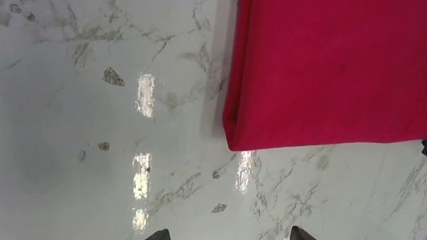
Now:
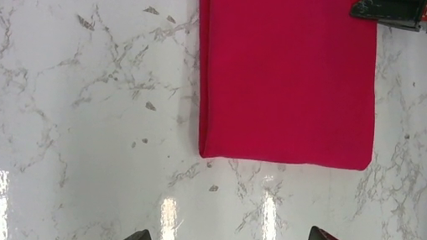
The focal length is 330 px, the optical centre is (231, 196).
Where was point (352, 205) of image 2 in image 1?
[394, 201]
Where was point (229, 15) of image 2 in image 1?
out of view
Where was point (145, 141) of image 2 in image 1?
[105, 147]
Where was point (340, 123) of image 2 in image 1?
[424, 102]
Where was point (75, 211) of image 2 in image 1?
out of view
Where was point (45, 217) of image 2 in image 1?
out of view
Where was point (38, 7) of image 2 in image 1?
out of view
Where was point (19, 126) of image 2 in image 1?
out of view
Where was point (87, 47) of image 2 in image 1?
out of view
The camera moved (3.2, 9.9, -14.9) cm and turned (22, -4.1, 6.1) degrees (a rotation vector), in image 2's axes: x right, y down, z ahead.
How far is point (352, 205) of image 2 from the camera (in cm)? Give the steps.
Same point in image 1: (394, 201)
Lens distortion: small
With the camera's turn undone = (394, 201) rotated by (-22, 4.1, -6.1) degrees = (445, 316)
Shift in y = 316 - 205 = 111 px
Pixels from centre = 316 - 196 = 120 px
Depth = (focal length · move down - pixels from centre · move ahead) / shift = (330 · 9.9 - 120 · (-14.9)) / 111 = (3267 - (-1788)) / 111 = 5055 / 111 = 45.5 cm
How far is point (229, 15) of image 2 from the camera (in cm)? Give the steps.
Same point in image 1: out of view, so can't triangulate
Depth ≈ 33.7 cm
